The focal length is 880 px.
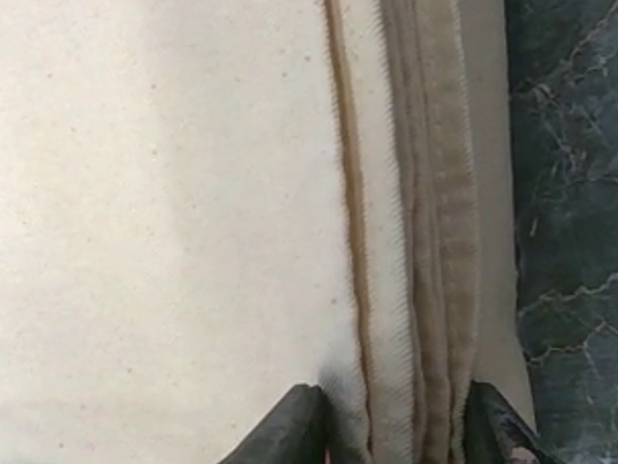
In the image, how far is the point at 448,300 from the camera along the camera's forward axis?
0.135 meters

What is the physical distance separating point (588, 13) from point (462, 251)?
0.053 metres

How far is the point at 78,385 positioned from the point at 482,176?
0.104m

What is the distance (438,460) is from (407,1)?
69mm

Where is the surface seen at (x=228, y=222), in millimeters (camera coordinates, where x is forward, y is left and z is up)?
(155, 13, 1)

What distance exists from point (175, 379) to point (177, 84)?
57mm

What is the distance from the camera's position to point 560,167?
0.529 feet

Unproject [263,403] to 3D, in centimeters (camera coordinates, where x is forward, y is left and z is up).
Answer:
(15.6, 0.8, -3.1)

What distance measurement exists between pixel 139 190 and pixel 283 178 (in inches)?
1.68

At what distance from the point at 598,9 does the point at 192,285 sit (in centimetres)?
8.9

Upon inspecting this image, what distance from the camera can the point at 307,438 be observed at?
0.119 metres

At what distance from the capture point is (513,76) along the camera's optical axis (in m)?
0.167

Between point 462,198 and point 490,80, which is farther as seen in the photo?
point 490,80

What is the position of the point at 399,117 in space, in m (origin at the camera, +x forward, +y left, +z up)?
(0.126, -0.013, 0.016)

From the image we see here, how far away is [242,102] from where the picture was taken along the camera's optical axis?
5.77 inches

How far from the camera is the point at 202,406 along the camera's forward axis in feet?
0.561

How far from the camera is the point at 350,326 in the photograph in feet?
0.434

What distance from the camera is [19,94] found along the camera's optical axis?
0.639 feet

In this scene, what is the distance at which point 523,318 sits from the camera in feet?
0.553

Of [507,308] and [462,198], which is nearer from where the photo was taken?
[462,198]
